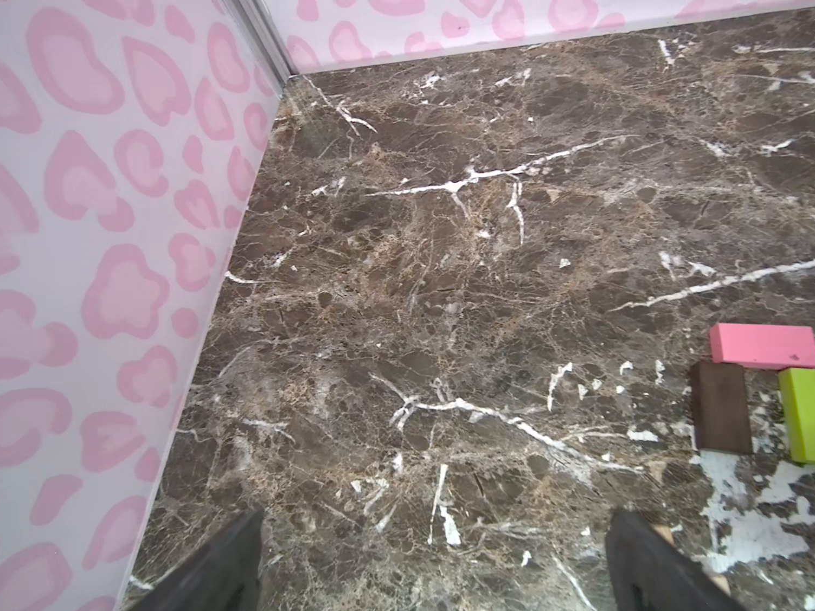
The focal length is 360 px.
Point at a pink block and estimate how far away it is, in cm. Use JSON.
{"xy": [757, 346], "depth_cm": 27.0}
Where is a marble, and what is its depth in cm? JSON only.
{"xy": [512, 222], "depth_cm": 36.7}
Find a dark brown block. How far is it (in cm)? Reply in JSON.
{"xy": [718, 380], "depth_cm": 26.7}
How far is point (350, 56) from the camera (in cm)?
53.2
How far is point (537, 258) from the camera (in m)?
0.35
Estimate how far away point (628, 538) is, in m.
0.09
